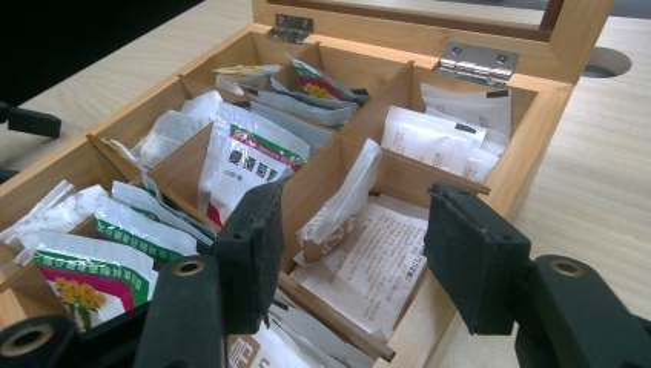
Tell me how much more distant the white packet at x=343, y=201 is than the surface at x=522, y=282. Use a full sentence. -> Relative to the camera, the white packet at x=343, y=201 is deeper than the surface at x=522, y=282 by 62 mm.
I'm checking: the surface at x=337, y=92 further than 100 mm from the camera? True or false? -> true
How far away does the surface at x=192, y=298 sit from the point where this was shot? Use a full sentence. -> Measured from the camera, the surface at x=192, y=298 is 57 mm away.
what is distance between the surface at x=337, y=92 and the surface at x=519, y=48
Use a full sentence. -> The vector from the surface at x=337, y=92 to the surface at x=519, y=48 has a length of 95 mm.
